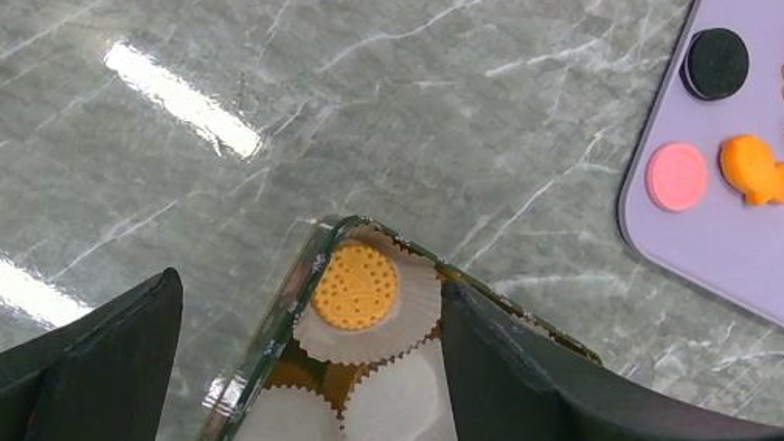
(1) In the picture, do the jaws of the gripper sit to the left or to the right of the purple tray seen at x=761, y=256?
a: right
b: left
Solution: b: left
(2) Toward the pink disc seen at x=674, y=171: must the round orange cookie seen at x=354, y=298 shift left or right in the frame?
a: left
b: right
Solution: b: right
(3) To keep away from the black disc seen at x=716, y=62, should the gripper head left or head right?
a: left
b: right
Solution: a: left
